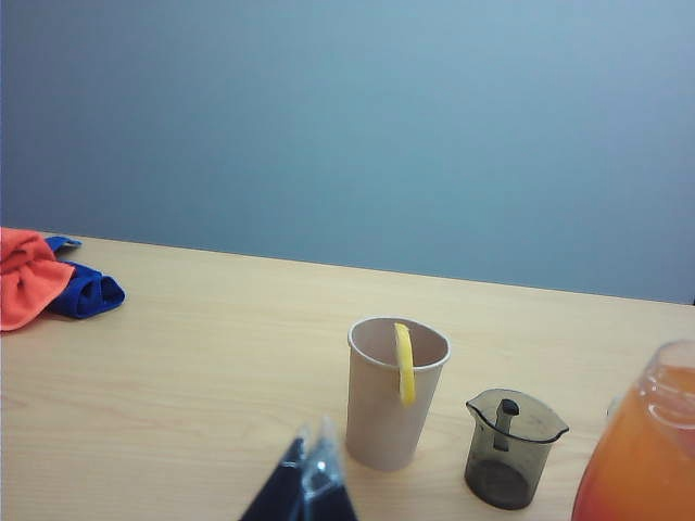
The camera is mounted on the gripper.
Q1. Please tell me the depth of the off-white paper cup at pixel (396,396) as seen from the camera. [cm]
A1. about 33.9 cm

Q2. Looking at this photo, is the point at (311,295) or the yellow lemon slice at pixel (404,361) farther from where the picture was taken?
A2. the point at (311,295)

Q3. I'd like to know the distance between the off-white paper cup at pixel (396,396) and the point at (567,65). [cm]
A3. about 55.1 cm

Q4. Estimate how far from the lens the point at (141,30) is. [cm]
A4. about 64.2 cm

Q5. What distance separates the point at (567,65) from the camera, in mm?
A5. about 670 mm

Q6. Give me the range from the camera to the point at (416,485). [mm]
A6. about 352 mm

